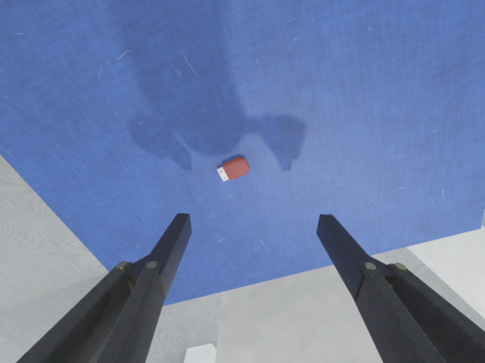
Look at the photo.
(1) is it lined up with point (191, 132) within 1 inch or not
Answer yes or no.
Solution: no
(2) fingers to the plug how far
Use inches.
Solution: 3.1
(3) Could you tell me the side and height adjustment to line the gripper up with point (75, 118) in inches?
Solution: 7.2 to the left and 2.9 up
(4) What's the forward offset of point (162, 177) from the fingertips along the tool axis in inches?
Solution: 3.3
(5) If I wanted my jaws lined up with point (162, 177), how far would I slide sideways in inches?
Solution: 4.1 to the left
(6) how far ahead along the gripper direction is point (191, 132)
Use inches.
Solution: 3.2
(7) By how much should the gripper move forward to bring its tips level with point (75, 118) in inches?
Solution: 3.2
